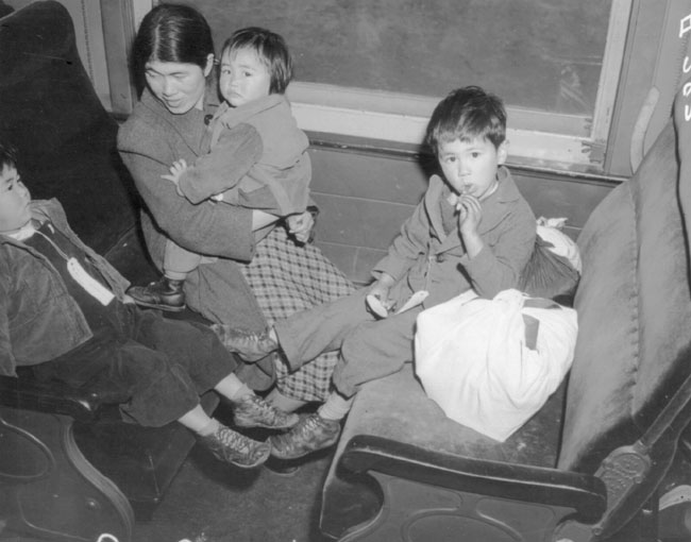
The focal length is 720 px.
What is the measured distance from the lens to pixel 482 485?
188 centimetres

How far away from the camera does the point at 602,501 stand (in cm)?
187

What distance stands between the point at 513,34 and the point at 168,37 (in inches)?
53.3

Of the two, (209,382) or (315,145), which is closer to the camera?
(209,382)

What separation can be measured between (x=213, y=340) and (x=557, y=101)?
1687mm

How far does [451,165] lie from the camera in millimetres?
2346

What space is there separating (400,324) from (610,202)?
0.89 metres

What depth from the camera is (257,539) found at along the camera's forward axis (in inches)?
110

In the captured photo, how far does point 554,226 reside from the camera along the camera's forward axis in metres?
2.72

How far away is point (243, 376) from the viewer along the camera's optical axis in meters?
2.75

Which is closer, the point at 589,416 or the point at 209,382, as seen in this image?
the point at 589,416

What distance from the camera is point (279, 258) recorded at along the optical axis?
109 inches

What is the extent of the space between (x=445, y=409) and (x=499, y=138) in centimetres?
89

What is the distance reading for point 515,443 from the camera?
228 centimetres

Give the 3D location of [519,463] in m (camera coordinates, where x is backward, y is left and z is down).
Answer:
(-2.01, -0.48, 0.54)

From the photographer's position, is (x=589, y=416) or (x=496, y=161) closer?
(x=589, y=416)

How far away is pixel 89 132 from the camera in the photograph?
9.81ft

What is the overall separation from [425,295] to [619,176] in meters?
1.04

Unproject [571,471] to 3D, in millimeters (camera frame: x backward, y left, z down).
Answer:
(-1955, -613, 544)

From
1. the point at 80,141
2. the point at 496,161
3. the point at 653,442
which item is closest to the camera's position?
the point at 653,442

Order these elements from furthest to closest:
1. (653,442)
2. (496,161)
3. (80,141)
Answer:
(80,141), (496,161), (653,442)

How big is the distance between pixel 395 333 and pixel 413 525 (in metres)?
0.63

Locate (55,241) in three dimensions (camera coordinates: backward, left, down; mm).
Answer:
(-2416, 971, -98)
